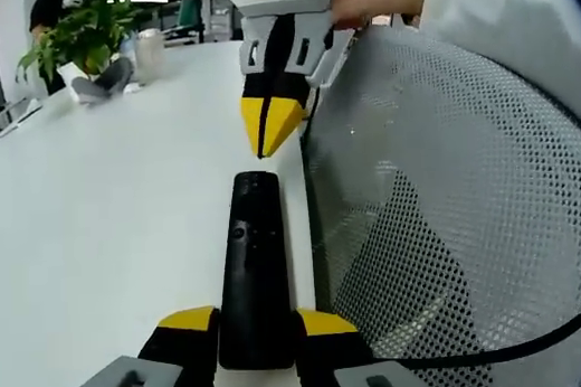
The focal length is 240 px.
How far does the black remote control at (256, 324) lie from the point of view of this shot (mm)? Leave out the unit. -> 104
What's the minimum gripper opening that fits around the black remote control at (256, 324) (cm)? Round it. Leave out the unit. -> 3
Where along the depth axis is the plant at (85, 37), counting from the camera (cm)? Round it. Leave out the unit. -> 36
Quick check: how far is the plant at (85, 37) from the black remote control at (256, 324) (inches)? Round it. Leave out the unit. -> 26
